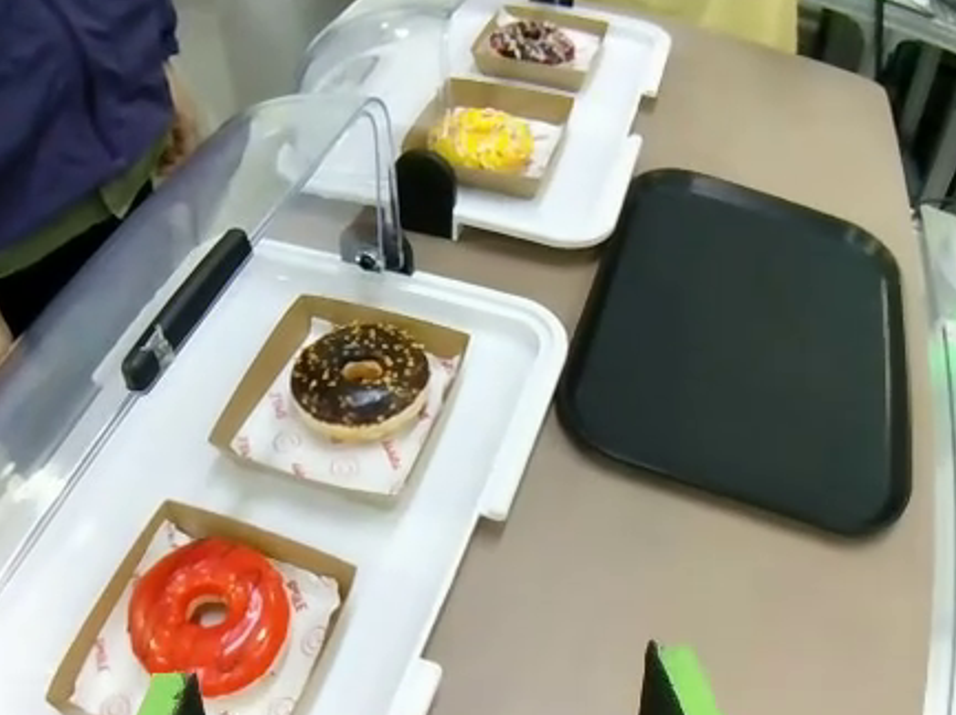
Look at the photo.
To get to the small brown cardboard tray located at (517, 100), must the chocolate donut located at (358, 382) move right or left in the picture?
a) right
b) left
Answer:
a) right
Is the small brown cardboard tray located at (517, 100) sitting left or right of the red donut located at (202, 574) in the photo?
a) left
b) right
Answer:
b) right
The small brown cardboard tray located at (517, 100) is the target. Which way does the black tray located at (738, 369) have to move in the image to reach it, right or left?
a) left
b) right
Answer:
a) left
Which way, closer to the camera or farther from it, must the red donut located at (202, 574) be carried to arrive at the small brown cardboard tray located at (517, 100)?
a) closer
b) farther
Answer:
b) farther
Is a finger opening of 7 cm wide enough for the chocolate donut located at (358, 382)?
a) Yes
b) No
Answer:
b) No
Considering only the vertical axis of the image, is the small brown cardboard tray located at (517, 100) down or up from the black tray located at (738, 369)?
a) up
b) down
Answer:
a) up
